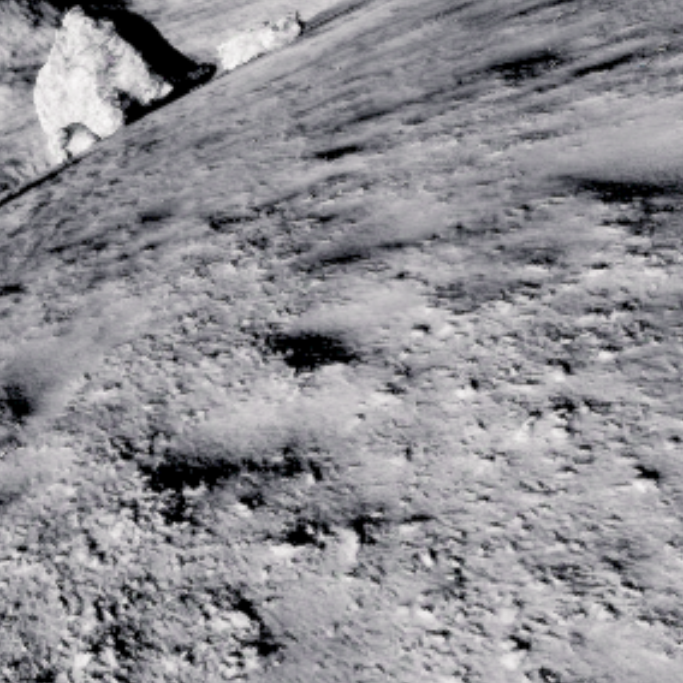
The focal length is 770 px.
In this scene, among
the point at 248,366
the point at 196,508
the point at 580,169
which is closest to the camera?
the point at 196,508

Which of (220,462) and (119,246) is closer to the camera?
(220,462)

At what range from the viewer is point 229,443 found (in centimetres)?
371

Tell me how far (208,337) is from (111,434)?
3.23 feet

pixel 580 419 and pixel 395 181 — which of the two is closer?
pixel 580 419

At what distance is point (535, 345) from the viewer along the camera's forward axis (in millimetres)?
3577

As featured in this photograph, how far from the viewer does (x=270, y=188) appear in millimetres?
7761

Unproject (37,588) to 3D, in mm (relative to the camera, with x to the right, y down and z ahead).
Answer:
(-1359, 1107, 3196)

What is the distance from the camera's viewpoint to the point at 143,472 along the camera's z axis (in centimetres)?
375

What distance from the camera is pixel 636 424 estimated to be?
116 inches

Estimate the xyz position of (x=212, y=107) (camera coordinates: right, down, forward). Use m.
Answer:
(-2.96, -5.23, 17.30)

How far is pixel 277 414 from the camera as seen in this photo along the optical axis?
3.79 meters

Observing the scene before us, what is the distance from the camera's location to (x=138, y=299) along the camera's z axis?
6.23m

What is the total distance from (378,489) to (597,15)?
717 centimetres

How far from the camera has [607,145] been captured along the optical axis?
17.4ft

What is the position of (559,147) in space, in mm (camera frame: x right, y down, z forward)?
(1356, -1261, 5603)

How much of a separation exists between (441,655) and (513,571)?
369mm

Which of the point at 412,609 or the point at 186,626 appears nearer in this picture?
the point at 412,609

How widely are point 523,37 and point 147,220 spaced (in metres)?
4.56

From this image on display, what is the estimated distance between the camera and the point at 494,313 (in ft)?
12.9

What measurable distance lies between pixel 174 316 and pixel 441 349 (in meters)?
2.39

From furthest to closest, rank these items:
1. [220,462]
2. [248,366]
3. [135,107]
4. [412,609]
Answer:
[135,107] > [248,366] > [220,462] > [412,609]

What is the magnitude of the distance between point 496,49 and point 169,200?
401 cm
